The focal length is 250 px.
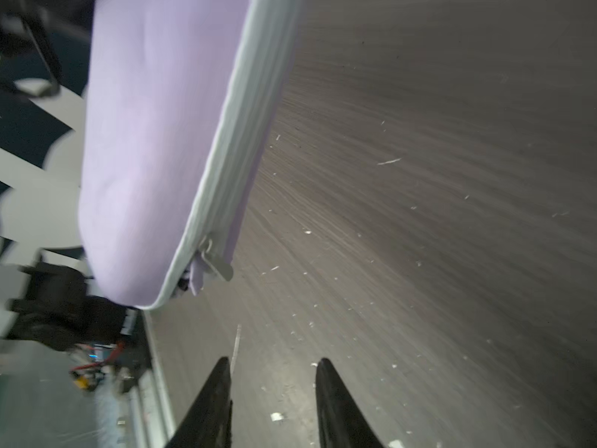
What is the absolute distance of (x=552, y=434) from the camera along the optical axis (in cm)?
15.9

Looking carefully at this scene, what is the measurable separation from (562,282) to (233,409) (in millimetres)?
297

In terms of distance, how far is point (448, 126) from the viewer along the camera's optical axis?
0.27 m

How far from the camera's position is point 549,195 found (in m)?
0.21

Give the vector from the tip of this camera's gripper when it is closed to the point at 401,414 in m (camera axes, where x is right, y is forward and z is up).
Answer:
(0.083, 0.099, -0.083)

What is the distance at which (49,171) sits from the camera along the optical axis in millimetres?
474

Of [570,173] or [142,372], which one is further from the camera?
[142,372]

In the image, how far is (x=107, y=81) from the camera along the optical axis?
0.08 metres

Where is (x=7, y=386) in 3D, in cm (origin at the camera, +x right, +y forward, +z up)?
(-66.1, 52.0, -34.5)

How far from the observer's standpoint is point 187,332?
0.33 m

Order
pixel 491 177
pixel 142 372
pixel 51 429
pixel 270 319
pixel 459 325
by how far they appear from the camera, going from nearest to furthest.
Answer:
pixel 459 325 < pixel 491 177 < pixel 270 319 < pixel 142 372 < pixel 51 429

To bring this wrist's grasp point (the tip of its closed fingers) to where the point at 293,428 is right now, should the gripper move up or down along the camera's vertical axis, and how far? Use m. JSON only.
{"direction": "down", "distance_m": 0.120}

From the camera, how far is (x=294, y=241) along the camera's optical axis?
0.30 m

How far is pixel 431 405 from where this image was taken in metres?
0.19

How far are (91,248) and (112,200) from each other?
2.4 centimetres

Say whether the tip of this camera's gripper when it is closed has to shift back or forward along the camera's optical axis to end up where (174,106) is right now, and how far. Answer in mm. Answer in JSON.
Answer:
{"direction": "back", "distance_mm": 26}

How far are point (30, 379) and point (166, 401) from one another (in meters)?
0.45

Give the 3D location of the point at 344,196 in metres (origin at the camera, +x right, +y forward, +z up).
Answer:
(0.052, 0.297, 0.030)

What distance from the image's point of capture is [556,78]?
240 millimetres

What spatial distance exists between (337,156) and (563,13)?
24.3 centimetres

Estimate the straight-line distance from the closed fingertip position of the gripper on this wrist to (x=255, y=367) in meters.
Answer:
0.20

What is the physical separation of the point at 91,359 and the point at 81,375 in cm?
3.6

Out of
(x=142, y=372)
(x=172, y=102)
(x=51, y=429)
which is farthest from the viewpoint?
(x=51, y=429)

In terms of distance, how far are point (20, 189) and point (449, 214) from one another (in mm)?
720

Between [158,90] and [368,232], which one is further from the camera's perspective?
[368,232]

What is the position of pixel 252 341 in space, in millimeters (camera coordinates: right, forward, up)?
(-53, 279, -123)

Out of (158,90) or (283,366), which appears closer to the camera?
(158,90)
